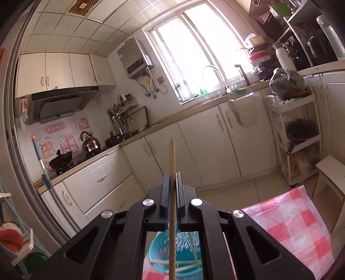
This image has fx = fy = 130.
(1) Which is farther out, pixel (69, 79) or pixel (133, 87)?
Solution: pixel (133, 87)
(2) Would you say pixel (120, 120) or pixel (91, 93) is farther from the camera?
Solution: pixel (120, 120)
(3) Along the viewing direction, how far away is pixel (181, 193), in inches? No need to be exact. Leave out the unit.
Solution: 4
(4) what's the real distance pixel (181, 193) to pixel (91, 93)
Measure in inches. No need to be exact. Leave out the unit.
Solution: 69
